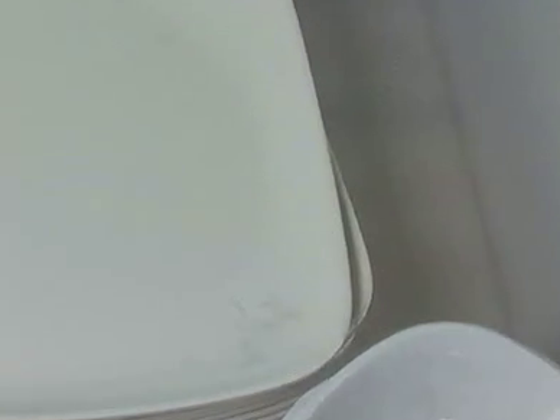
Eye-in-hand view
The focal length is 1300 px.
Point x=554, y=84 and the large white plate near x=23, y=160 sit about 0.219 m from each other.
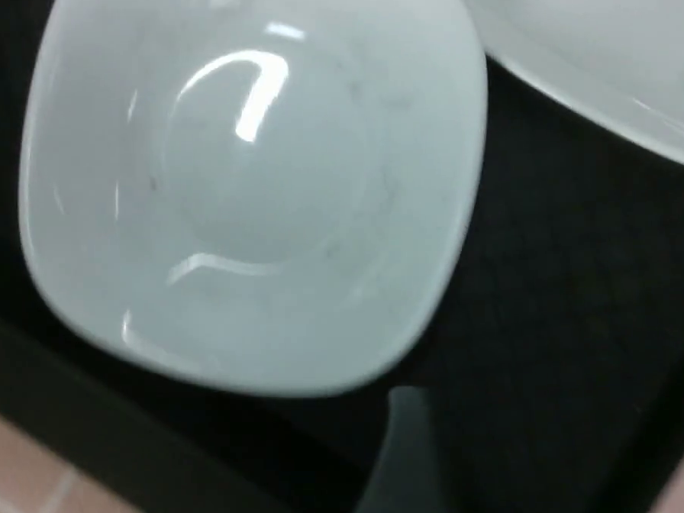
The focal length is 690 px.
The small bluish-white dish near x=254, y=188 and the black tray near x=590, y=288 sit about 0.106 m from each other.
